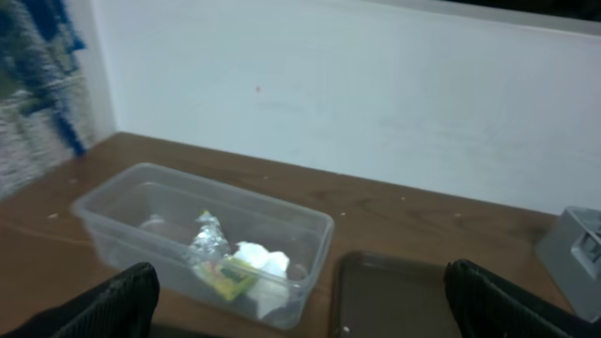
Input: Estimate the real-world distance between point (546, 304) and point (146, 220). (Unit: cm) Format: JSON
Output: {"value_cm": 53.4}
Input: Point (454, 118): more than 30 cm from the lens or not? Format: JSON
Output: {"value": true}
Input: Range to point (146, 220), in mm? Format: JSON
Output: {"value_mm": 497}
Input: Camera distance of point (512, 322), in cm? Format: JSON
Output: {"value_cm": 6.8}
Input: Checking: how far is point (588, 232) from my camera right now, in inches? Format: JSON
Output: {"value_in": 18.4}
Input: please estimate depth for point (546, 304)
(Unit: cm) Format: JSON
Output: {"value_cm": 6.5}
